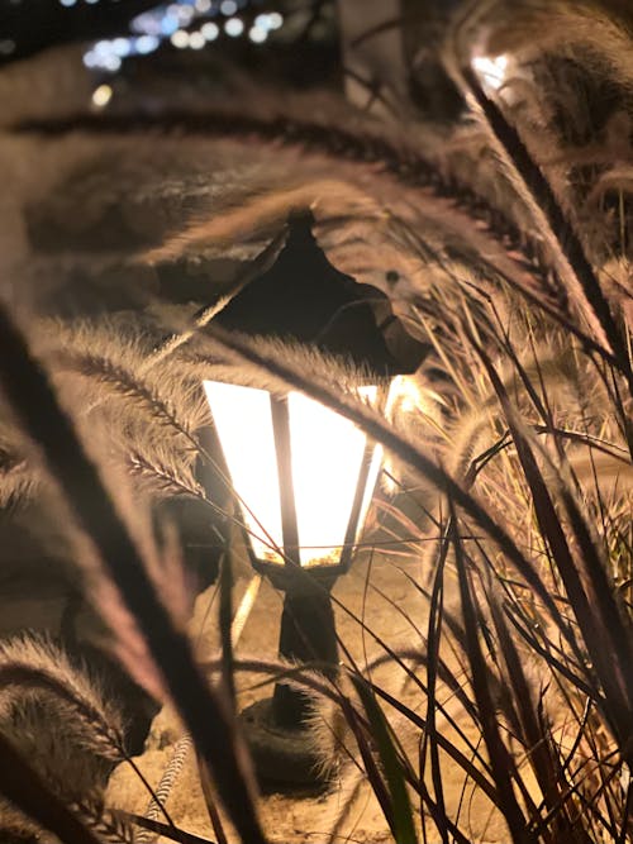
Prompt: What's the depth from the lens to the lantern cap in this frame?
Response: 0.797 metres.

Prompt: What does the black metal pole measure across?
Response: 0.047 metres.

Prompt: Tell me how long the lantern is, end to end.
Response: 0.389 metres.

